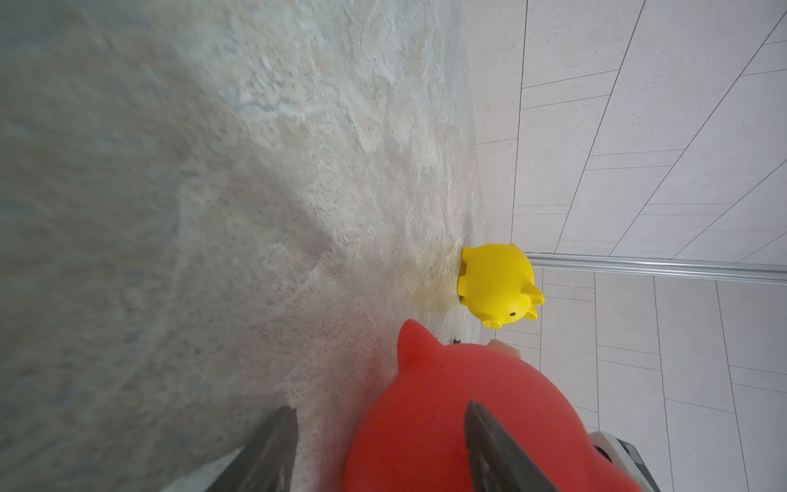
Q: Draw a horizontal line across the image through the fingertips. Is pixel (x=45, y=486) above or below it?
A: In the image, pixel (x=45, y=486) is below the fingertips.
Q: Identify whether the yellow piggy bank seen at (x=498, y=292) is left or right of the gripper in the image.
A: The answer is right.
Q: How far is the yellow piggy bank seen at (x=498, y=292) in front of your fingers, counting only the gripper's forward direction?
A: I'd say 24.9 centimeters.
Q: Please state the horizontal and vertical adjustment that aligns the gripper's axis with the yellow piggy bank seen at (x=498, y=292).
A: It's 15.8 centimeters to the right and 11.9 centimeters down.
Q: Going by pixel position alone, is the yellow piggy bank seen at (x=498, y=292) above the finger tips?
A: Yes.
